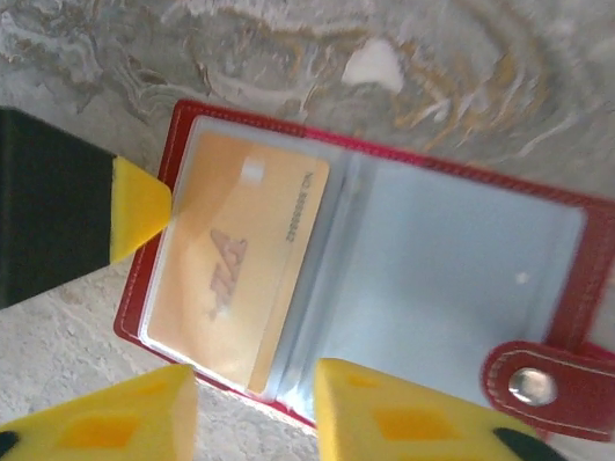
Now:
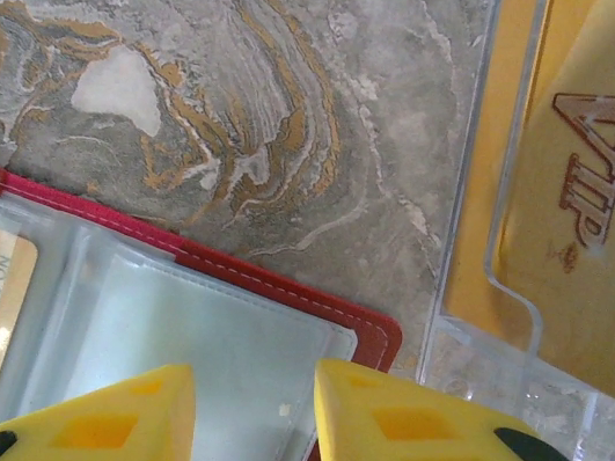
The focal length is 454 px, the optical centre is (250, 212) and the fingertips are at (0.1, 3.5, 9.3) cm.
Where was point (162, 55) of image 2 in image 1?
[401, 37]
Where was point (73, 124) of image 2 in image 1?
[343, 93]
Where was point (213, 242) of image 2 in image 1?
[450, 157]
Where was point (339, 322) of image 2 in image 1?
[566, 207]
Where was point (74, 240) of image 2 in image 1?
[349, 164]
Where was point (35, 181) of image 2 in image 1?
[322, 130]
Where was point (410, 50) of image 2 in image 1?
out of view
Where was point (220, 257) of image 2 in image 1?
[456, 166]
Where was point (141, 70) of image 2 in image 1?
[388, 50]
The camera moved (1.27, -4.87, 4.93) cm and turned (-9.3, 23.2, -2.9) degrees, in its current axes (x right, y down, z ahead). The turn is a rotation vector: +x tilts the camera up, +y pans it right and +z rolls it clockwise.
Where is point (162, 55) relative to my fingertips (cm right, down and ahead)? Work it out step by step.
In image 1: (401, 37)
Lens distortion: small
Without the rotation = (401, 37) rotated by (9.3, -23.2, 2.9) degrees = (226, -39)
Shift in y = -39 − 55 = -94 px
Pixels from centre = -39 − 212 = -251 px
Depth = (focal length × move down − pixels from centre × move ahead) ÷ shift = (454 × (-4.87) − (-251) × 4.93) ÷ (-94) = (-2210.98 − (-1237.43)) ÷ (-94) = -973.55 ÷ (-94) = 10.4 cm
Right of the camera = (x − centre x) × depth ÷ focal length = (162 − 250) × 10.4 ÷ 454 = -2.0 cm
Down from the camera = (y − centre y) × depth ÷ focal length = (55 − 212) × 10.4 ÷ 454 = -3.6 cm
Offset = (right, down, depth) − fingertips = (-2.0, -3.6, 10.4) − (0.1, 3.5, 9.3) = (-2.1, -7.1, 1.1) cm
Is that point where the fingertips would close? no
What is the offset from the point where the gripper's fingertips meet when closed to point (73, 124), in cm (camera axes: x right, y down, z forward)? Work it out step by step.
In image 1: (343, 93)
Lens distortion: small
Without the rotation = (343, 93) rotated by (9.3, -23.2, 2.9) degrees = (165, 10)
Shift in y = 10 − 124 = -114 px
Pixels from centre = 10 − 212 = -202 px
Depth = (focal length × move down − pixels from centre × move ahead) ÷ shift = (454 × (-4.87) − (-202) × 4.93) ÷ (-114) = (-2210.98 − (-995.86)) ÷ (-114) = -1215.12 ÷ (-114) = 10.7 cm
Right of the camera = (x − centre x) × depth ÷ focal length = (73 − 250) × 10.7 ÷ 454 = -4.2 cm
Down from the camera = (y − centre y) × depth ÷ focal length = (124 − 212) × 10.7 ÷ 454 = -2.1 cm
Offset = (right, down, depth) − fingertips = (-4.2, -2.1, 10.7) − (0.1, 3.5, 9.3) = (-4.3, -5.6, 1.4) cm
Is that point where the fingertips would close? no
